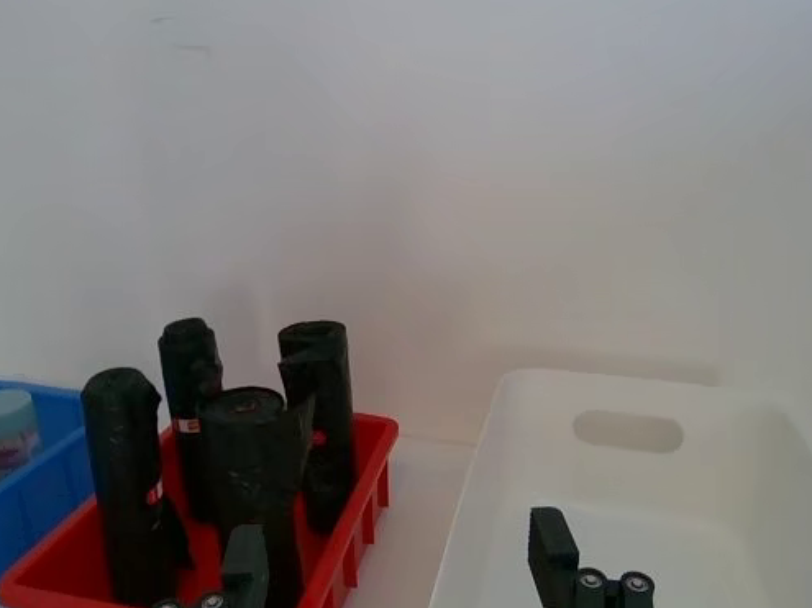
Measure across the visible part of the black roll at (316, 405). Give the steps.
Real span ≈ 16.0 cm
Edge pixels: (310, 321), (327, 532)
Apparent span = √((327 − 310)² + (532 − 321)²) = 212 px
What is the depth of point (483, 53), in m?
0.488
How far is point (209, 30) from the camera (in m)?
0.540
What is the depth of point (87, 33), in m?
0.570
